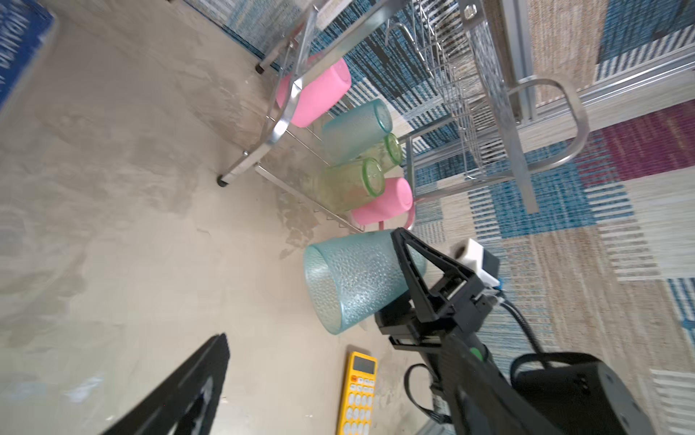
Input: What is the distance between the camera and the spot at [166, 144] in cm?
Output: ~30.2 cm
Input: Estimate the distance that separates the spot at [192, 49] and the spot at [254, 322]. Measure in cm.
Output: ~37.9 cm
Input: Please report the distance between the lens and the spot at [612, 301]. Measure in cm.
Output: ~53.2 cm
Input: For this image, determine the depth of the spot at [93, 160]. Measure in cm.
Output: ~24.7 cm
Input: Camera-to-spot at [254, 322] range in cm?
Output: ~33.9 cm
